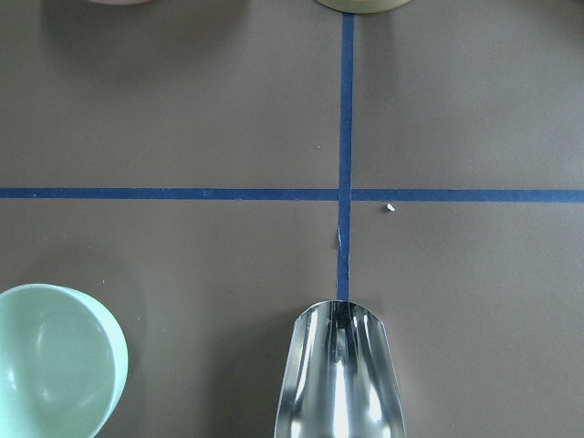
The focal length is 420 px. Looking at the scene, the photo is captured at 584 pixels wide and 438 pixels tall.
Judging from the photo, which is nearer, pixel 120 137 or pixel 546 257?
pixel 546 257

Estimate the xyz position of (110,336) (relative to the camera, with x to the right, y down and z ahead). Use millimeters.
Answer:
(-149, 97, 345)

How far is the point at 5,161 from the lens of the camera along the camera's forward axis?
40.0 centimetres

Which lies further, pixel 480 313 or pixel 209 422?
pixel 209 422

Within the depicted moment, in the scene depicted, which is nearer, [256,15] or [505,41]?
[505,41]

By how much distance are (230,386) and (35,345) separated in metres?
0.180

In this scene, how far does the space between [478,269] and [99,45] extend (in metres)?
0.393

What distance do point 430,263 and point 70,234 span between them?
0.322 meters

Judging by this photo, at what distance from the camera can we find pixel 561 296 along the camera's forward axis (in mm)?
334

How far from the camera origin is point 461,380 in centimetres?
34.0

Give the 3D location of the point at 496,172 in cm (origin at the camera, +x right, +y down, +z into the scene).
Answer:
(16.6, -3.7, 34.4)

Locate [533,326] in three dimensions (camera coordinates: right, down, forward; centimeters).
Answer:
(19.1, 8.7, 33.6)

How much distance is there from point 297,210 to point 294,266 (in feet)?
0.160

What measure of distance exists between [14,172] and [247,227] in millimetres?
233

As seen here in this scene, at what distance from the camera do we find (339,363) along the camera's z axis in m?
0.334

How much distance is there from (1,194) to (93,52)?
0.528ft

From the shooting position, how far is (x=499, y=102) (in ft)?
1.136

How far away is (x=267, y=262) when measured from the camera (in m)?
0.365

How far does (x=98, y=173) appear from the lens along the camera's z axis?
1.272ft

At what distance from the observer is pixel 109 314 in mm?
372

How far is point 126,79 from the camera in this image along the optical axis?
1.274 feet
